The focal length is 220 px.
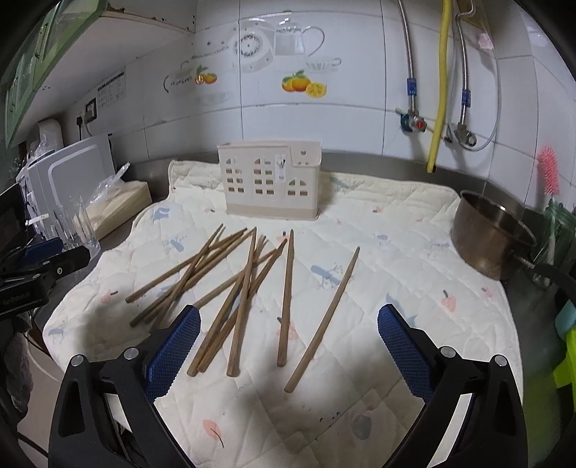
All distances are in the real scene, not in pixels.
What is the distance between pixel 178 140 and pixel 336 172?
17.15 inches

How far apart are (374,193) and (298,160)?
0.185 meters

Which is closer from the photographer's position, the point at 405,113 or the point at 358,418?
the point at 358,418

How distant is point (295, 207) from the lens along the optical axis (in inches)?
16.15

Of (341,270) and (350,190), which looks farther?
(350,190)

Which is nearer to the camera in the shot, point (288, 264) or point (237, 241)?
point (288, 264)

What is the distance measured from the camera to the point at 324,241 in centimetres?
36.0

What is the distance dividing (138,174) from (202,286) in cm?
53.9

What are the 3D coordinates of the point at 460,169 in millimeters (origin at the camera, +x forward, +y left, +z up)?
(407, -438, 192)

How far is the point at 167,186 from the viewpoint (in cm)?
56.8

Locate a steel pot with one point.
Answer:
(493,234)

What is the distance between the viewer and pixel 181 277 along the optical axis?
293 millimetres

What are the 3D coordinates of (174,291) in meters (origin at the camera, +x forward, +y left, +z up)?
(0.260, 0.148, -0.061)

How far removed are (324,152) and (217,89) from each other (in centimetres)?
30.9

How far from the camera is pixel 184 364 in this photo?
0.179 meters

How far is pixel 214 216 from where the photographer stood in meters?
0.444

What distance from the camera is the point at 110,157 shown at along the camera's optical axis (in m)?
0.482

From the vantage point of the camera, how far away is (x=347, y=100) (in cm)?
39.8
